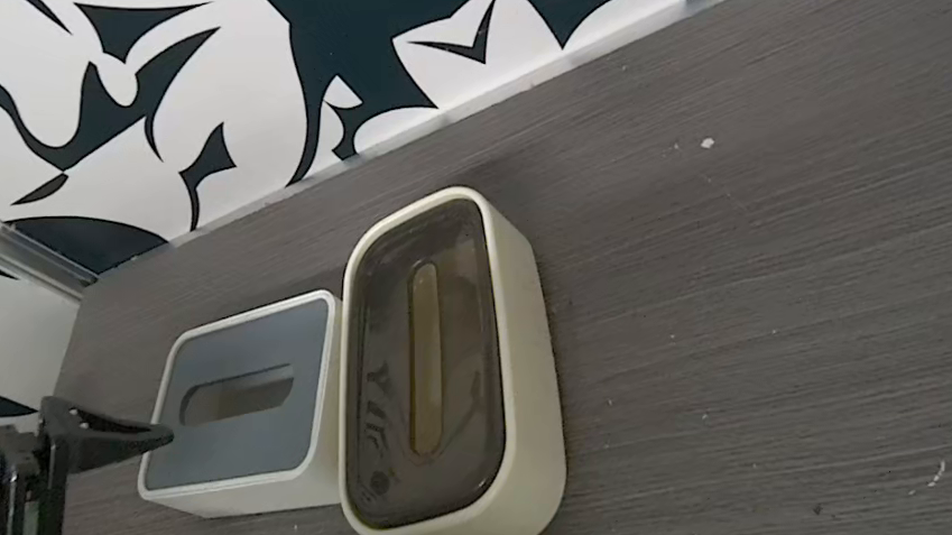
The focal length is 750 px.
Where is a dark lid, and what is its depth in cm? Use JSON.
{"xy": [426, 374], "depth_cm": 44.1}
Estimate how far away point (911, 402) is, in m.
0.34
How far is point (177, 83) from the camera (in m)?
0.67
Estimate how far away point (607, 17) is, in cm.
58.9
